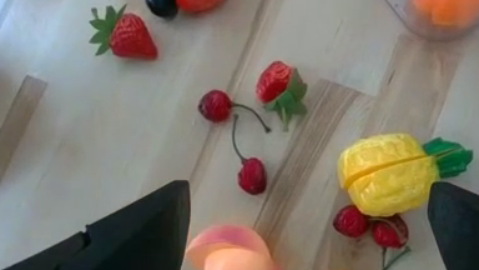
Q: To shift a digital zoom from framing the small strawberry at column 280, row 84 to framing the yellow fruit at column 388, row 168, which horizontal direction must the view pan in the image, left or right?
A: right
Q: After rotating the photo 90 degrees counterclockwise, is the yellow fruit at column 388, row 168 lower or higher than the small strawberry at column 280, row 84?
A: higher
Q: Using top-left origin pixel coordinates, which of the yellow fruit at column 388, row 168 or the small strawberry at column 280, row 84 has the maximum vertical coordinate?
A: the yellow fruit
